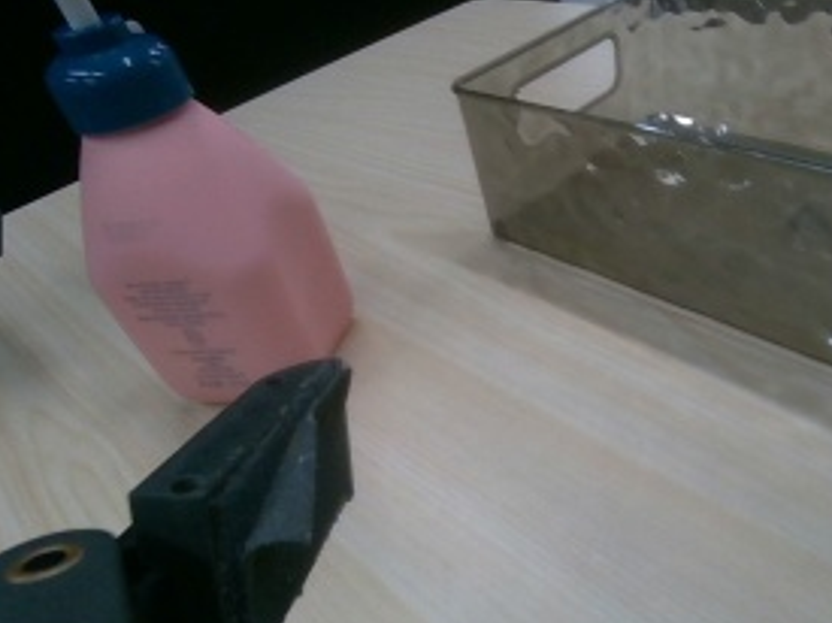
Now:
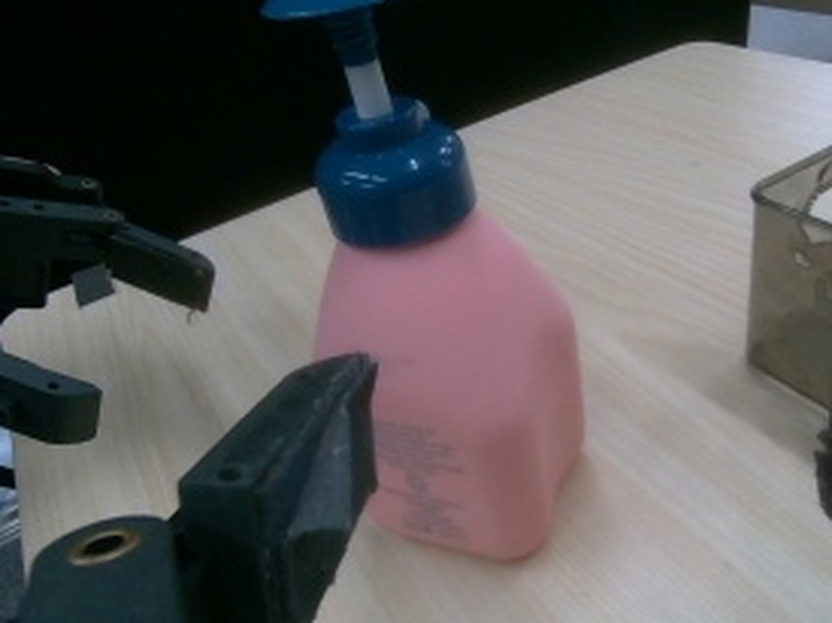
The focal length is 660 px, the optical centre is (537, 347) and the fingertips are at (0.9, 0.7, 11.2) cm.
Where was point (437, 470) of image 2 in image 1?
[205, 319]
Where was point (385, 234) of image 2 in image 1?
[114, 120]
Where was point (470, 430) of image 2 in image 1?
[221, 278]
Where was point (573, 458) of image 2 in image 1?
[346, 321]
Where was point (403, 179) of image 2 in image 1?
[120, 73]
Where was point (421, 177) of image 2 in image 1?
[136, 71]
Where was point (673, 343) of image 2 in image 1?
[436, 232]
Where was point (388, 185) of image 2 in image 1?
[107, 78]
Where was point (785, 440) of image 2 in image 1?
[518, 284]
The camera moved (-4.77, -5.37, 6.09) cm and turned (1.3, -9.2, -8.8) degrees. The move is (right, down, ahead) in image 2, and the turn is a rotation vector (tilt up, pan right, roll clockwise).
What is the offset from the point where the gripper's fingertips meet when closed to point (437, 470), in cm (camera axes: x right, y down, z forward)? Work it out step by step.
Match in image 1: (205, 319)
Lens distortion: small
Without the rotation = (205, 319) rotated by (-1.3, 9.2, 8.8) degrees = (335, 296)
Parallax in y = 296 - 470 = -174 px
Pixels from centre = 296 - 347 = -51 px
Depth = (focal length * move down - pixels from centre * move ahead) / parallax = (660 * (-5.37) - (-51) * 6.09) / (-174) = (-3544.2 - (-310.59)) / (-174) = -3233.61 / (-174) = 18.6 cm
Right of the camera = (x - centre x) * depth / focal length = (437 - 537) * 18.6 / 660 = -2.8 cm
Down from the camera = (y - centre y) * depth / focal length = (470 - 347) * 18.6 / 660 = 3.5 cm
Offset = (right, down, depth) - fingertips = (-2.8, 3.5, 18.6) - (0.9, 0.7, 11.2) = (-3.7, 2.8, 7.4) cm
Is that point where the fingertips would close? no
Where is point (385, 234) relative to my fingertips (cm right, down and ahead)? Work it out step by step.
Match in image 1: (114, 120)
Lens distortion: small
Without the rotation = (114, 120) rotated by (-1.3, 9.2, 8.8) degrees = (287, 105)
Parallax in y = 105 - 234 = -129 px
Pixels from centre = 105 - 347 = -242 px
Depth = (focal length * move down - pixels from centre * move ahead) / parallax = (660 * (-5.37) - (-242) * 6.09) / (-129) = (-3544.2 - (-1473.78)) / (-129) = -2070.42 / (-129) = 16.0 cm
Right of the camera = (x - centre x) * depth / focal length = (385 - 537) * 16.0 / 660 = -3.7 cm
Down from the camera = (y - centre y) * depth / focal length = (234 - 347) * 16.0 / 660 = -2.7 cm
Offset = (right, down, depth) - fingertips = (-3.7, -2.7, 16.0) - (0.9, 0.7, 11.2) = (-4.6, -3.4, 4.8) cm
Is that point where the fingertips would close? no
